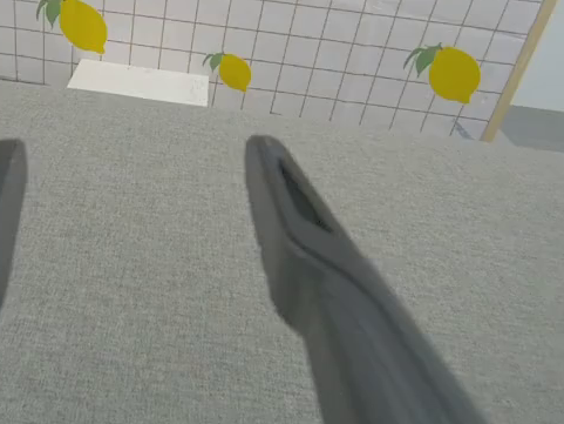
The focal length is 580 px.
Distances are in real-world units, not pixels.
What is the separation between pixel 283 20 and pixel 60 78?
0.387m

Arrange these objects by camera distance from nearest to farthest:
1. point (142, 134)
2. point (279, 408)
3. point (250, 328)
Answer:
point (279, 408) → point (250, 328) → point (142, 134)

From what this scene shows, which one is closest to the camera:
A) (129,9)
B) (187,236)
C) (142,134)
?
(187,236)

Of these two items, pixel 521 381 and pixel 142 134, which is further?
pixel 142 134

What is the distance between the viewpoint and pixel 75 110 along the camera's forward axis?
39.1cm

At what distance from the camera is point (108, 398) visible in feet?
0.741

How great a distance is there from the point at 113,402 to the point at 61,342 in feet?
0.114

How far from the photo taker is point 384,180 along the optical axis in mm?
393

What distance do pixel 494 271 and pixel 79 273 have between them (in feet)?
0.697

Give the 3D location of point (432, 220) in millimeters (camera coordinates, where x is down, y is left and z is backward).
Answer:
(3, -82, -367)

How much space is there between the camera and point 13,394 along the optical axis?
8.49 inches

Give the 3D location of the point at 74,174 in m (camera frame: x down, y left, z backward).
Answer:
(-0.020, 0.121, -0.326)

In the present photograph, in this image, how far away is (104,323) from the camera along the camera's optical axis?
9.91 inches

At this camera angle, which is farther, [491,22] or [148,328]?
[491,22]

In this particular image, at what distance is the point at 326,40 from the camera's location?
36.79 inches

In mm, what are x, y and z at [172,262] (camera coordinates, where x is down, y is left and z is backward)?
(26, 53, -289)

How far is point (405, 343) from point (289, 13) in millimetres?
884

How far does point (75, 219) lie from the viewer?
0.296m

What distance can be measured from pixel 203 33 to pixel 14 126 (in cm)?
59.5

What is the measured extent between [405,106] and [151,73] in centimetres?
42.4

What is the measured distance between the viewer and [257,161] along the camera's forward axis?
0.341 ft

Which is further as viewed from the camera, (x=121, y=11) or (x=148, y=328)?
(x=121, y=11)

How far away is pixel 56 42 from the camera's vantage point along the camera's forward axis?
88.2cm
